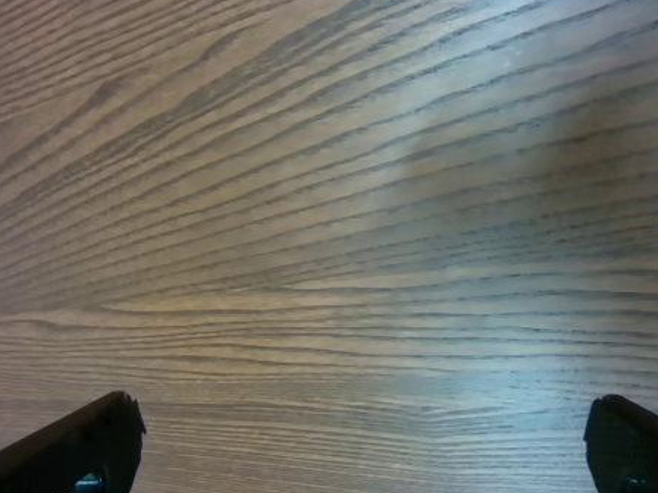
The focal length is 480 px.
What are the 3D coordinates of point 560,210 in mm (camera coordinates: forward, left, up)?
(178, -89, 14)

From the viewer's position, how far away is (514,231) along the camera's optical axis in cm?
18.8

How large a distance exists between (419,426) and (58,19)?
0.273m

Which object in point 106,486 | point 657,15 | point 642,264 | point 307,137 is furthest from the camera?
point 307,137

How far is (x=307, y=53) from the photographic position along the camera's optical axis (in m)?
0.198

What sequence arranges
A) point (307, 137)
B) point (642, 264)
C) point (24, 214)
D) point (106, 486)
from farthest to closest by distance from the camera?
1. point (24, 214)
2. point (307, 137)
3. point (642, 264)
4. point (106, 486)

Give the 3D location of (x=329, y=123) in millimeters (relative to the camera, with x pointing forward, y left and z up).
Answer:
(204, -1, 53)

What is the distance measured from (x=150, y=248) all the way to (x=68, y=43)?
111mm

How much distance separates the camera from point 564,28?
6.17 inches

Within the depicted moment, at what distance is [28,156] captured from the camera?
288 millimetres

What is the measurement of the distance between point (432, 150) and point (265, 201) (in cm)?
8.5

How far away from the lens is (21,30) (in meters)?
0.256

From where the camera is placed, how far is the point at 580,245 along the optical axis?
17.9 cm

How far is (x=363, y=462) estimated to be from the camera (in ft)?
0.873

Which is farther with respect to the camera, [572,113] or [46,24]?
[46,24]

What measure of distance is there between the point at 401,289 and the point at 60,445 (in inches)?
6.39

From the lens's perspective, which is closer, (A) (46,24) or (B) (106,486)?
(B) (106,486)

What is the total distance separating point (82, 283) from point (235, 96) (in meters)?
0.171

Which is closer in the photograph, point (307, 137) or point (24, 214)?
point (307, 137)

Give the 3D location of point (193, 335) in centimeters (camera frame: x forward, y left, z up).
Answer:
(28.5, 7.9, -5.2)

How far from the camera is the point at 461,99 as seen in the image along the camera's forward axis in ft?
0.586

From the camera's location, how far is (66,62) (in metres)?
0.252

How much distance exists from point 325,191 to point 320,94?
0.042 meters
